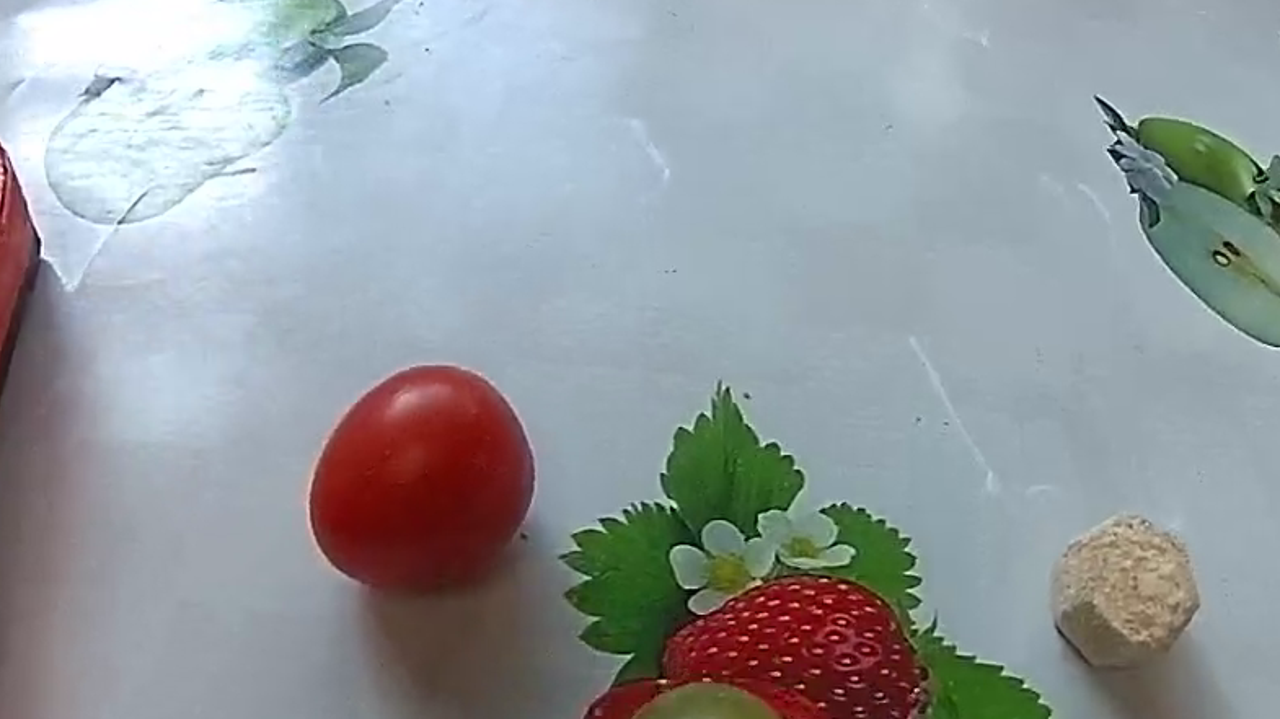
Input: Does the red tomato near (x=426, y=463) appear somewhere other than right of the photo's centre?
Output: Yes
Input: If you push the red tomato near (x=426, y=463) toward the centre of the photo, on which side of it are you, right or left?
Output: Left
